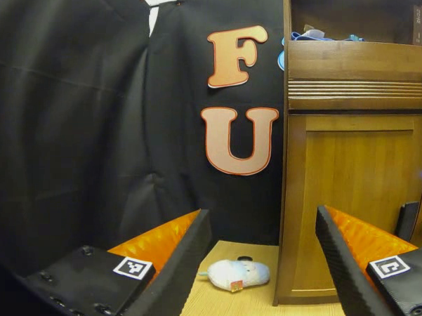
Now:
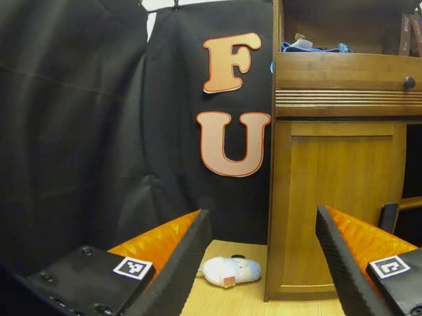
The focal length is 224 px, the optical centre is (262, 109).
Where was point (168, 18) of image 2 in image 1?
[171, 12]
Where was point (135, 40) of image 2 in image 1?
[137, 34]
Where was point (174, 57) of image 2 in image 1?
[177, 51]
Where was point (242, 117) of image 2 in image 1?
[249, 113]
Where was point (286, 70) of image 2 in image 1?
[299, 60]
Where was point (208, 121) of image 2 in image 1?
[213, 116]
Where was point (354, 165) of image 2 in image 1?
[373, 162]
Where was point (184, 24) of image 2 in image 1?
[187, 18]
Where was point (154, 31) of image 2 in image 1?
[157, 26]
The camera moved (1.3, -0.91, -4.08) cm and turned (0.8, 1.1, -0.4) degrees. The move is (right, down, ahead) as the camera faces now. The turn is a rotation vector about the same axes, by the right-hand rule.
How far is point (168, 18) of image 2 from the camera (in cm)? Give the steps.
Match in image 1: (171, 12)
Lens distortion: too large to triangulate
Depth ≈ 114.5 cm
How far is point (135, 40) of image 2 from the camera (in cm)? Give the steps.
Match in image 1: (137, 34)
Lens distortion: too large to triangulate
Depth ≈ 97.8 cm
